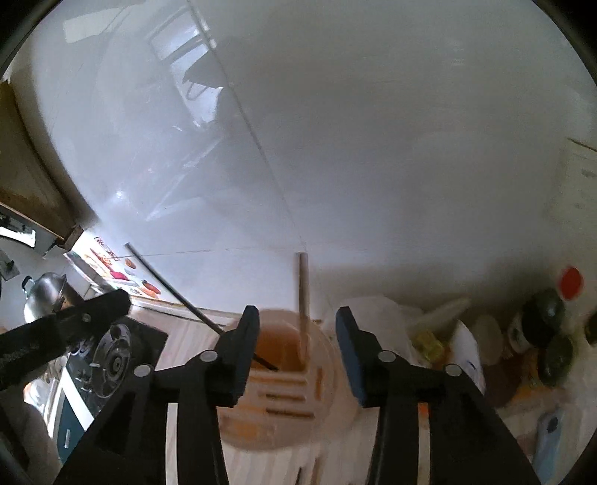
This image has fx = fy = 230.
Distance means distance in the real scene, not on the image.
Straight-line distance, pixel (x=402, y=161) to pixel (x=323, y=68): 0.09 m.
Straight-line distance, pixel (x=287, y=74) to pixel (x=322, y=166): 0.08 m.
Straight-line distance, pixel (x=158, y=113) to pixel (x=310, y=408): 0.29 m.
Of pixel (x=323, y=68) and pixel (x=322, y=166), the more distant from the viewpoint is pixel (x=322, y=166).
